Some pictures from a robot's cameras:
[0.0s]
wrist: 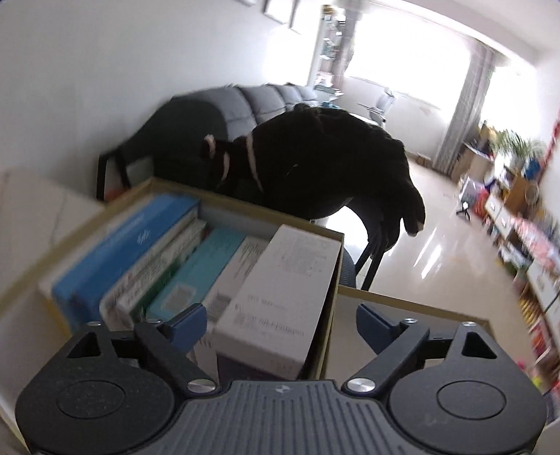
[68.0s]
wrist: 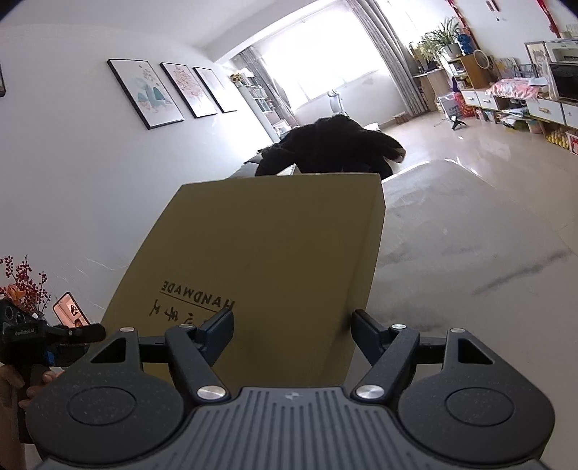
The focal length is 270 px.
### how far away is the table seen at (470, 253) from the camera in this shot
0.22 m

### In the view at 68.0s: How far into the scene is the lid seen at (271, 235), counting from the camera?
0.16 m

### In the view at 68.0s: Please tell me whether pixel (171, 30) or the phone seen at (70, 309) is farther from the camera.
pixel (171, 30)

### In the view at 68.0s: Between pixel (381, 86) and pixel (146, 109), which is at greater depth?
pixel (381, 86)

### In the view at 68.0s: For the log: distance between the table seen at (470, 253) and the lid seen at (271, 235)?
0.20 m

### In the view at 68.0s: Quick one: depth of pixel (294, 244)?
0.15 m

